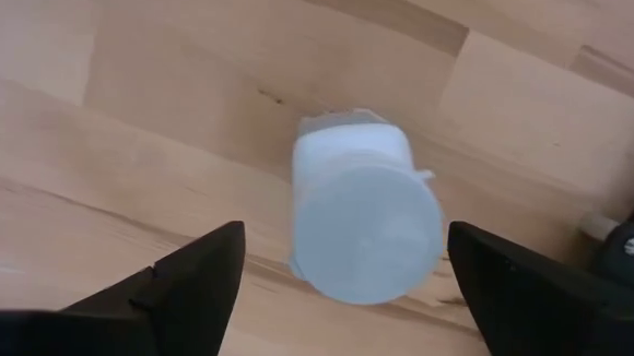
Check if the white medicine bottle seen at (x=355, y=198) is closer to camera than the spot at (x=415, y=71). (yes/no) Yes
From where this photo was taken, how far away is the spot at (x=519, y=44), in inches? 6.2 inches
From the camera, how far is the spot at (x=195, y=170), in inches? 6.8 inches
